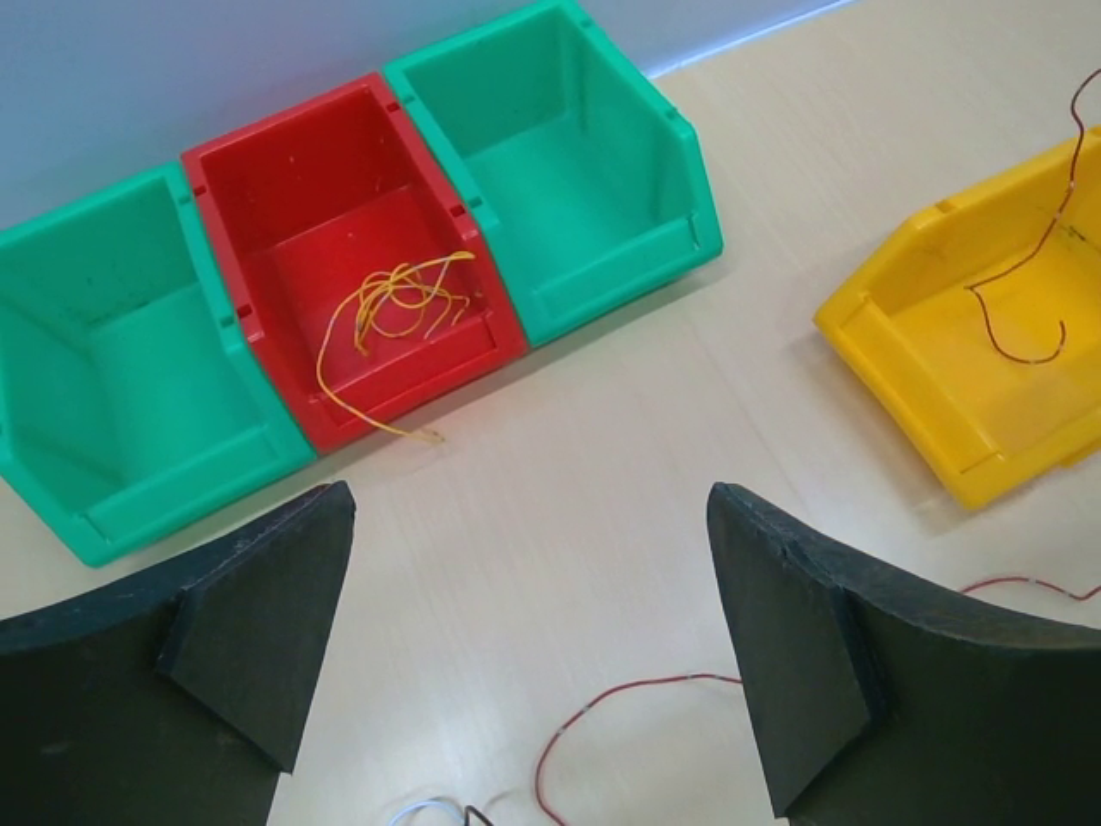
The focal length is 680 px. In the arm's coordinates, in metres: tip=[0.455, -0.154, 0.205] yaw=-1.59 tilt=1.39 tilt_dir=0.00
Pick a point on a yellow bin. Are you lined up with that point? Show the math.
Yellow bin: at (1026, 405)
Spot straight below the gripper: (586, 648)
Error right in the picture ≈ 0.227 m
Error up in the picture ≈ 0.109 m
Picture right, in the arm's axes = (cos(yaw), sin(yaw)) = (cos(-1.59), sin(-1.59)) = (-0.019, -1.000)
Picture up, in the arm's axes = (-sin(yaw), cos(yaw)) = (1.000, -0.019)
Move = error right * picture right + error up * picture up = 0.227 * (-0.019, -1.000) + 0.109 * (1.000, -0.019) = (0.105, -0.229) m
Goal = tip + move = (0.455, -0.154) + (0.105, -0.229) = (0.560, -0.383) m
Length of the move = sqrt(0.105^2 + (-0.229)^2) = 0.252 m
Lined up (within 0.02 m)? 0.252 >= 0.02, so no
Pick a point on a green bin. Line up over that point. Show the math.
Green bin: at (575, 164)
Spot straight below the gripper: (586, 648)
Error right in the picture ≈ 0.003 m
Error up in the picture ≈ 0.298 m
Picture right, in the arm's axes = (cos(yaw), sin(yaw)) = (cos(-1.59), sin(-1.59)) = (-0.019, -1.000)
Picture up, in the arm's axes = (-sin(yaw), cos(yaw)) = (1.000, -0.019)
Move = error right * picture right + error up * picture up = 0.003 * (-0.019, -1.000) + 0.298 * (1.000, -0.019) = (0.298, -0.009) m
Goal = tip + move = (0.455, -0.154) + (0.298, -0.009) = (0.753, -0.163) m
Length of the move = sqrt(0.298^2 + (-0.009)^2) = 0.298 m
Lined up before moving (within 0.02 m)? 0.298 >= 0.02, so no
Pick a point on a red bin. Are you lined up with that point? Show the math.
Red bin: at (322, 197)
Spot straight below the gripper: (586, 648)
Error right in the picture ≈ -0.153 m
Error up in the picture ≈ 0.266 m
Picture right, in the arm's axes = (cos(yaw), sin(yaw)) = (cos(-1.59), sin(-1.59)) = (-0.019, -1.000)
Picture up, in the arm's axes = (-sin(yaw), cos(yaw)) = (1.000, -0.019)
Move = error right * picture right + error up * picture up = -0.153 * (-0.019, -1.000) + 0.266 * (1.000, -0.019) = (0.269, 0.148) m
Goal = tip + move = (0.455, -0.154) + (0.269, 0.148) = (0.724, -0.006) m
Length of the move = sqrt(0.269^2 + 0.148^2) = 0.307 m
Lined up (within 0.02 m)? 0.307 >= 0.02, so no
